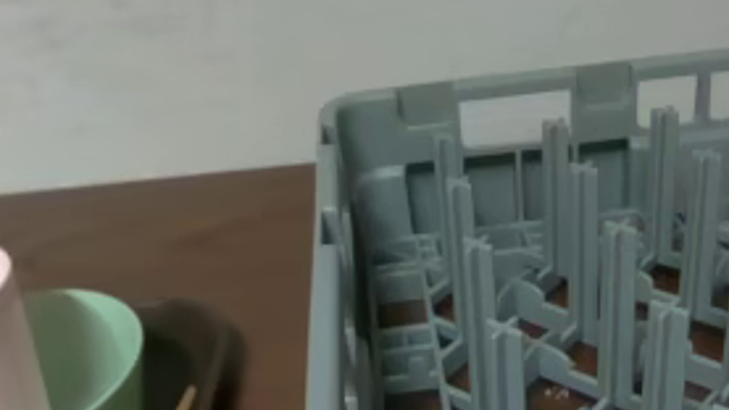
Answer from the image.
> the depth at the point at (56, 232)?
580 mm
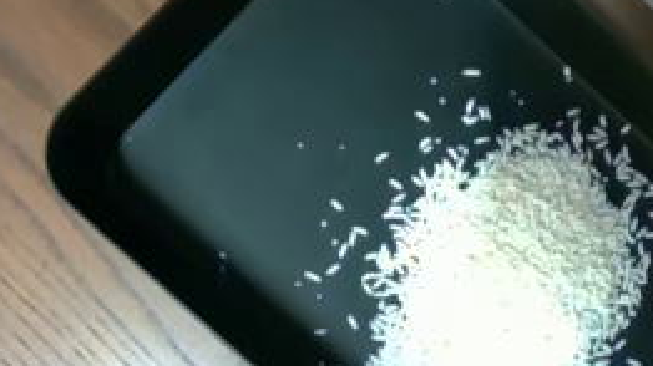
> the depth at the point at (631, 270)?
336 mm
